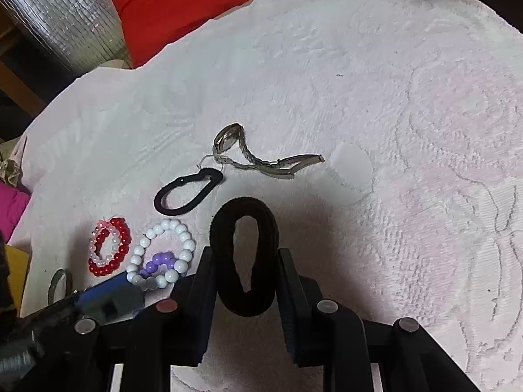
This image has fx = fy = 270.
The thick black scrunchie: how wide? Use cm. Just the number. 2.6
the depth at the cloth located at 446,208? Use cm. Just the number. 12.7
